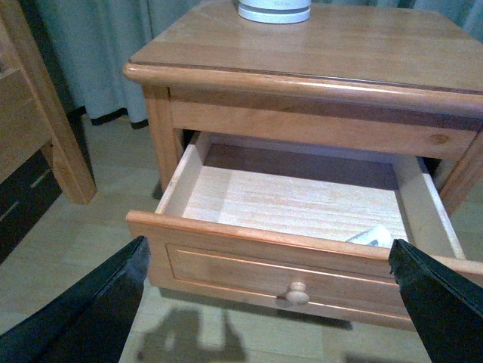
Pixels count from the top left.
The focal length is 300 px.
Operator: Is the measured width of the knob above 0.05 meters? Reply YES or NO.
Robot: NO.
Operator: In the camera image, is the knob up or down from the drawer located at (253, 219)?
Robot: down
